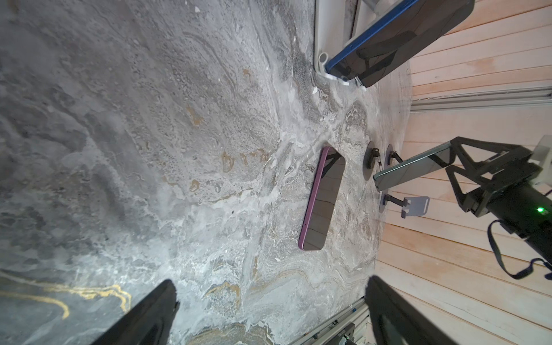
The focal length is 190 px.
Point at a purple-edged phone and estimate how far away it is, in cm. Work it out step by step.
Position in the image: (330, 169)
Opposite edges: (309, 250), (335, 150)
Apparent size = √((335 - 309)² + (250 - 150)²) = 103 px
Real size ≈ 14.5 cm
Depth = focal length × real size / apparent size = 190 × 14.5 / 103 = 26.7 cm
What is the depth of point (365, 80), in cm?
31.9
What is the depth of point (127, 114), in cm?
11.3
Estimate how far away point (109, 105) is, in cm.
10.7
